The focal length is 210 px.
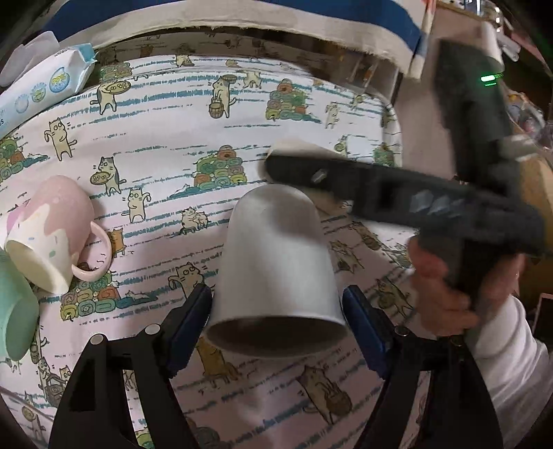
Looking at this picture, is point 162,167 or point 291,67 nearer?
point 162,167

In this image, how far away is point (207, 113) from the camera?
8.39 inches

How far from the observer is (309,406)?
0.112m

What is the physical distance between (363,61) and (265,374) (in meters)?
0.449

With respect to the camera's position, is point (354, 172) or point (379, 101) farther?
point (379, 101)

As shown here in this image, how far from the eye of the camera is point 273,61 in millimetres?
295

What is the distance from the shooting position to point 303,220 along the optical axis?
126 millimetres

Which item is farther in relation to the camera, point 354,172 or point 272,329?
point 272,329

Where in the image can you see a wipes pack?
(45, 89)

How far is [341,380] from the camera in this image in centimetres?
12.8

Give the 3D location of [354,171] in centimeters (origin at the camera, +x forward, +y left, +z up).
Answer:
(7.0, -2.8, 2.1)

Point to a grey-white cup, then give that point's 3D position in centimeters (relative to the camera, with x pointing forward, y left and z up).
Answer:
(276, 266), at (9.7, -0.1, -1.6)

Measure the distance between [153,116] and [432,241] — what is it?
27.3 centimetres

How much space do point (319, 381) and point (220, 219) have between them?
18.9 cm

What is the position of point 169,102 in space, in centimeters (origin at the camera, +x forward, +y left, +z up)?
(17.9, 11.5, 13.9)

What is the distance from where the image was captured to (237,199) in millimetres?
262

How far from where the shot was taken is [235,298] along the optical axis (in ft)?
0.292

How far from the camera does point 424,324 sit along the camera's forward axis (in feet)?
0.399

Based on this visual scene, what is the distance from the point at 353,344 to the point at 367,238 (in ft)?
0.465

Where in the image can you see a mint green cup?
(14, 310)
